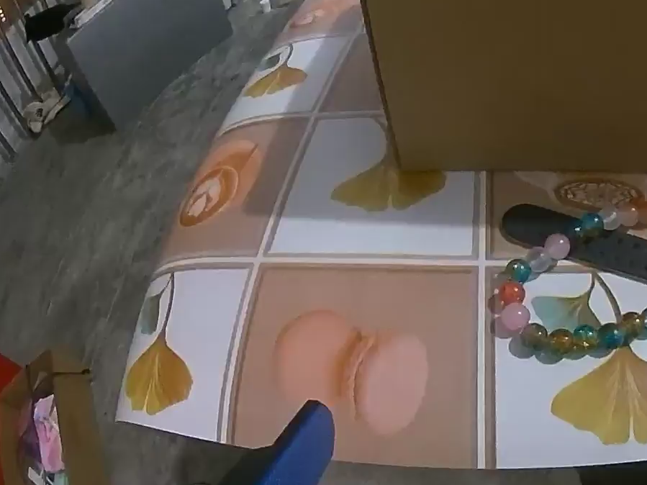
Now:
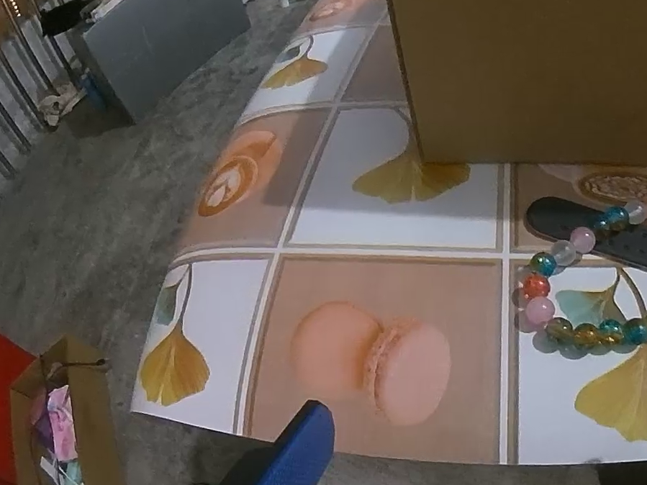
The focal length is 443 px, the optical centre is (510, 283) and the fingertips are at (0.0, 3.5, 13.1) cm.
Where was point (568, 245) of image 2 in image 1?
[543, 252]
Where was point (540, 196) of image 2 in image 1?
[516, 203]
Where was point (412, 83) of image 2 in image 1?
[389, 93]
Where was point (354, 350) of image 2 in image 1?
[334, 358]
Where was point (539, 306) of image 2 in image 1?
[514, 312]
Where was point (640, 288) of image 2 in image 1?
[615, 293]
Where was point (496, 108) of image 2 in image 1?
[471, 117]
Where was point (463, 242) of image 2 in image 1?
[440, 249]
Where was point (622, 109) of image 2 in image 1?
[596, 117]
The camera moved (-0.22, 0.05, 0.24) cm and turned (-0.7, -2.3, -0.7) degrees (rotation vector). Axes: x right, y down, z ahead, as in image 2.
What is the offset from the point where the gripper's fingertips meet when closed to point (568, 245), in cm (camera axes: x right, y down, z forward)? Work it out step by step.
In image 1: (543, 252)
Lens distortion: small
Without the rotation = (543, 252) rotated by (0.7, 2.3, 0.7) degrees = (561, 247)
Shift in x = 561 - 568 = -7 px, too small to triangulate
Estimated depth ~ 16.9 cm
Right of the camera = (x - centre x) * depth / focal length = (568 - 510) * 16.9 / 443 = 2.2 cm
Down from the camera = (y - centre y) * depth / focal length = (245 - 283) * 16.9 / 443 = -1.4 cm
From the fingertips = (right, down, depth) - fingertips = (2.2, -1.4, 16.9) - (0.0, 3.5, 13.1) = (2.2, -4.9, 3.8) cm
Between the fingers? no
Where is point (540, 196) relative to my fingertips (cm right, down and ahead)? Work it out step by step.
In image 1: (516, 203)
Lens distortion: small
Without the rotation = (516, 203) rotated by (0.7, 2.3, 0.7) degrees = (535, 197)
Shift in x = 535 - 540 = -5 px, too small to triangulate
Estimated depth ~ 19.1 cm
Right of the camera = (x - centre x) * depth / focal length = (540 - 510) * 19.1 / 443 = 1.3 cm
Down from the camera = (y - centre y) * depth / focal length = (196 - 283) * 19.1 / 443 = -3.8 cm
From the fingertips = (right, down, depth) - fingertips = (1.3, -3.8, 19.1) - (0.0, 3.5, 13.1) = (1.3, -7.3, 6.0) cm
Between the fingers? no
